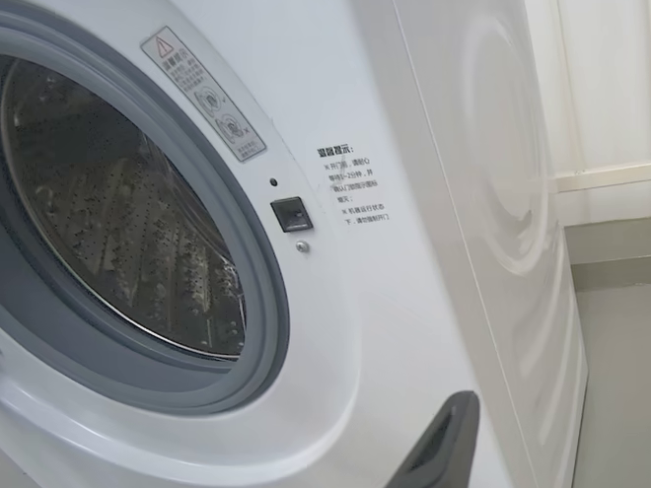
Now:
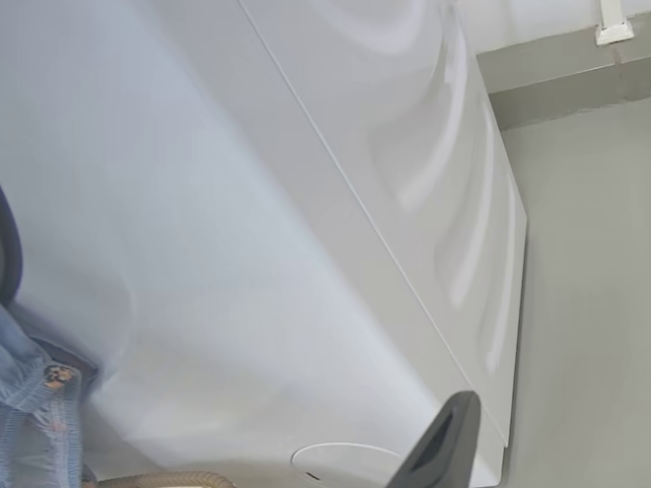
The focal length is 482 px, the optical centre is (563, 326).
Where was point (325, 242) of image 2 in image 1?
[486, 400]
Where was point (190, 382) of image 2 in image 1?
[354, 476]
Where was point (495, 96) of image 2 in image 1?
[574, 266]
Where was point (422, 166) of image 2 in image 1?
[534, 342]
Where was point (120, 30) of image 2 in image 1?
[425, 289]
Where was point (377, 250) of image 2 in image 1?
[507, 404]
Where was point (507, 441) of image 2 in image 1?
out of view
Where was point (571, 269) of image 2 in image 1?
[623, 419]
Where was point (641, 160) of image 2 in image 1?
out of view
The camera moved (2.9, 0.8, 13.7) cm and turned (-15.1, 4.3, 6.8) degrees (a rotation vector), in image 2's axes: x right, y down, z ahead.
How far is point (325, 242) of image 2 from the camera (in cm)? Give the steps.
Match in image 1: (486, 400)
Lens distortion: small
Corrected for the turn = (486, 400) rotated by (15.1, -4.3, -6.8) degrees = (451, 283)
Parallax in x = 451 - 325 = 126 px
Pixels from centre = 451 - 563 = -112 px
Depth = (focal length × move right - pixels from centre × move ahead) / parallax = (482 × 2.9 - (-112) × 13.7) / 126 = (1397.8 - (-1534.4)) / 126 = 2932.2 / 126 = 23.3 cm
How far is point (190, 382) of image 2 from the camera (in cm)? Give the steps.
Match in image 1: (354, 476)
Lens distortion: too large to triangulate
Depth ≈ 29.6 cm
